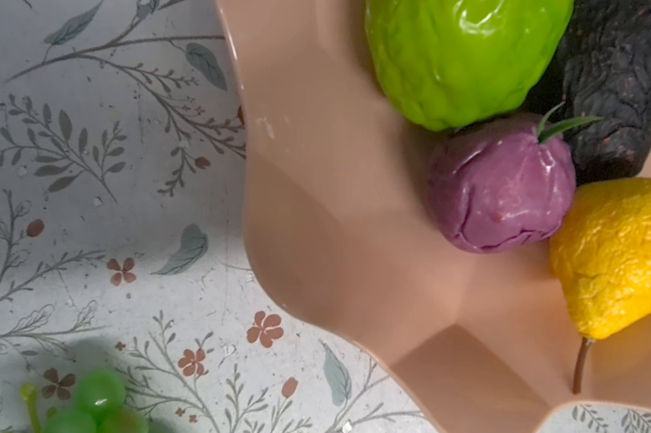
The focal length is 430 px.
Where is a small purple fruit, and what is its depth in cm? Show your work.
Pixel: (502, 178)
Edges: (483, 125), (518, 245)
Apparent size = √((518 - 483)² + (245 - 125)²) = 125 px
True size ≈ 4.6 cm
Depth = focal length · true size / apparent size = 430 · 4.6 / 125 = 15.8 cm
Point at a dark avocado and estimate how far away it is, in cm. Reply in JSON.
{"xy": [615, 65], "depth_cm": 16.1}
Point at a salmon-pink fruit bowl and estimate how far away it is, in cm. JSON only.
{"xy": [464, 323], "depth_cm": 19.0}
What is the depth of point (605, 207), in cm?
16.3
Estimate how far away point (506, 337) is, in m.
0.186
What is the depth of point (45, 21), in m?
0.178
